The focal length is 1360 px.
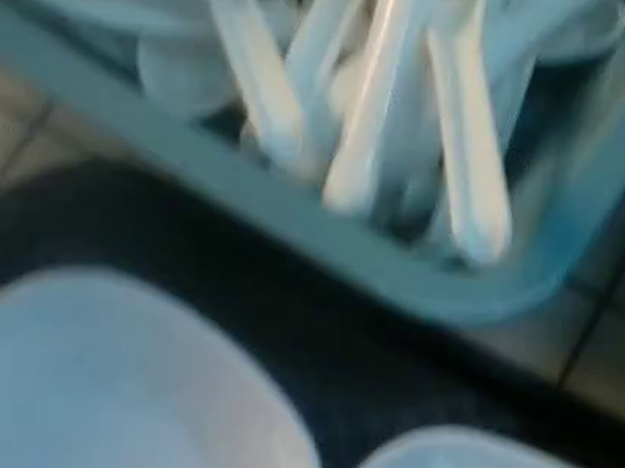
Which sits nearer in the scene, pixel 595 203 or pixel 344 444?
pixel 595 203

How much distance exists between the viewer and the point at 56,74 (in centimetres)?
36.0

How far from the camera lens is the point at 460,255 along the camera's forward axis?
362mm

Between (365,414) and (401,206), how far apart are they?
0.227 ft

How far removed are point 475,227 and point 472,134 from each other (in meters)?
0.029

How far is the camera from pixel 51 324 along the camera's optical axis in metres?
0.404

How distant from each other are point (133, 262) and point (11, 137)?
2.27 inches

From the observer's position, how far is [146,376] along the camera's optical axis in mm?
410

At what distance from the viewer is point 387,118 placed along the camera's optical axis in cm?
37.9

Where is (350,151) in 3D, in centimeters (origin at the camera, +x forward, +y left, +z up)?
(37.5, -1.0, 2.3)

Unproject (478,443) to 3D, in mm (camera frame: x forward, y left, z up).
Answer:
(398, -49, -62)

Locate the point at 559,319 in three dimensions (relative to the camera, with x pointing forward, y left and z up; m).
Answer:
(0.438, -0.080, -0.028)

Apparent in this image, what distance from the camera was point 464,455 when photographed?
1.310 feet

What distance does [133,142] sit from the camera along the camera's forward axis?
1.165ft

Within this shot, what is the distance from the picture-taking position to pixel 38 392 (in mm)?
411

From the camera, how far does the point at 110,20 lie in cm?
40.6

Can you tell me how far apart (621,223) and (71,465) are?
193 millimetres

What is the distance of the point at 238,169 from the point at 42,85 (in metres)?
0.055

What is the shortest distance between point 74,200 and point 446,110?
0.131 meters
